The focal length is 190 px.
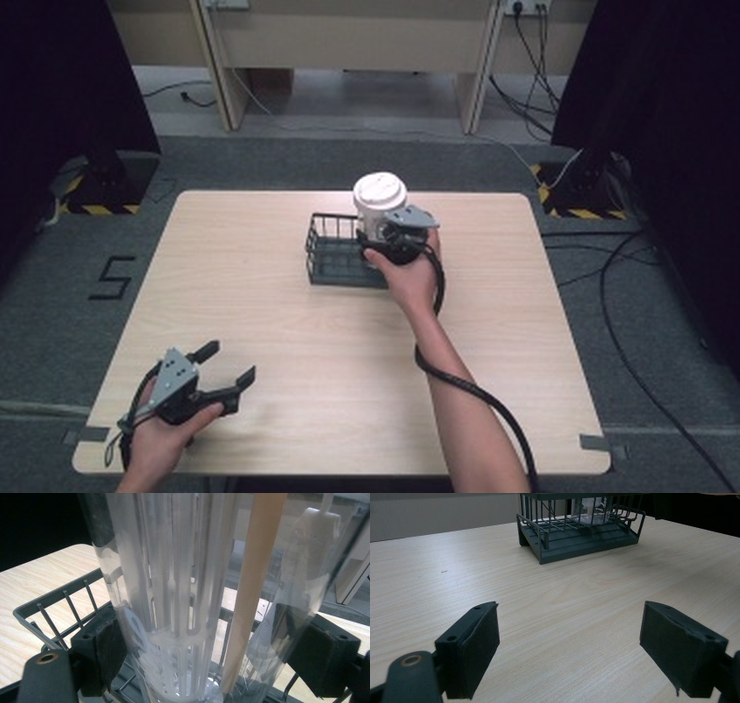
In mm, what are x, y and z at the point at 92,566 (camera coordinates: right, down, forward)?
(-191, -67, 391)

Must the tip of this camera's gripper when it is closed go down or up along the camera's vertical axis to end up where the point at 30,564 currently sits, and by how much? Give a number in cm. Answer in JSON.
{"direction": "up", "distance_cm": 7.8}

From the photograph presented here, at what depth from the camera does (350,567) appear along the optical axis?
1295 millimetres

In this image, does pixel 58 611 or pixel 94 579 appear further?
pixel 58 611

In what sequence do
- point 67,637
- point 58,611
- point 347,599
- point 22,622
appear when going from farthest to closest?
point 347,599 > point 58,611 > point 67,637 > point 22,622

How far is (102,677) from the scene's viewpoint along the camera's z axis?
68mm

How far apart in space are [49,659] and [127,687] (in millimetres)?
152

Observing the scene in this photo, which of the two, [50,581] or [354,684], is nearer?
[354,684]

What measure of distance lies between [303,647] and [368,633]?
0.930 feet

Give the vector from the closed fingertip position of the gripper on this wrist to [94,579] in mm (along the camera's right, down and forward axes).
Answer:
(-94, -27, 66)

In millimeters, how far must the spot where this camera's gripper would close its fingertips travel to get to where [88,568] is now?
345

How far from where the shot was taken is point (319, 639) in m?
0.07

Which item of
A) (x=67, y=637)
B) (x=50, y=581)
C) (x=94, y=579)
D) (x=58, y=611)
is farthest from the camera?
(x=50, y=581)

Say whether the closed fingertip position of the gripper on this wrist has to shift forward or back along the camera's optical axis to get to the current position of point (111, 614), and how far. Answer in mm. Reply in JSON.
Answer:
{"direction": "back", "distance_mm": 32}

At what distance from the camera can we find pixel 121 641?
0.08 metres

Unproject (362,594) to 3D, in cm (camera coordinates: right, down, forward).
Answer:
(132.1, -2.7, 139.3)

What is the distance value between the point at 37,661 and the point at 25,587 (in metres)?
0.36

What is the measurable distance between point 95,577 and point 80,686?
132 millimetres

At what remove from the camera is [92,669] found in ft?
0.22

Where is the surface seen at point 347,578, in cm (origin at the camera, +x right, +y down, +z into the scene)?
(111.8, -13.9, 129.1)

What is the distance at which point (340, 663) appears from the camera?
2.59 inches

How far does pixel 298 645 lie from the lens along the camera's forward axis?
8.0 cm

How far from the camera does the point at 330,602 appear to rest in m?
1.32

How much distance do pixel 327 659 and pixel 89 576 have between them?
179mm

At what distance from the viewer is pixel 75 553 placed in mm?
435

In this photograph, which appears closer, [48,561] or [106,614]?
[106,614]
